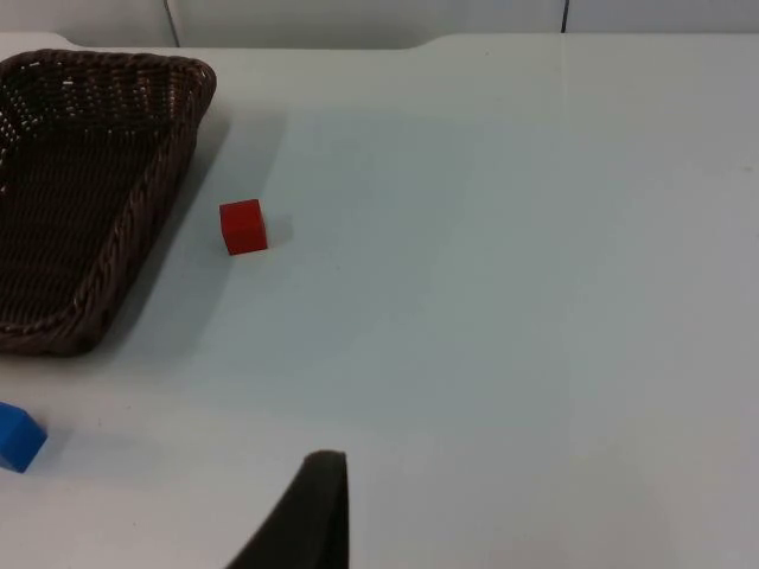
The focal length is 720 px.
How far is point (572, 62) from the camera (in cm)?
70.7
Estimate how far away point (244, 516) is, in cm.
41.8
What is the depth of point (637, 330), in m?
0.49
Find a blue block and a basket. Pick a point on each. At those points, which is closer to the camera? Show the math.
Blue block: at (21, 438), depth ~ 43.6 cm
Basket: at (99, 127), depth ~ 65.7 cm
Compare the depths: 43.6 < 65.7
Closer to the camera: blue block
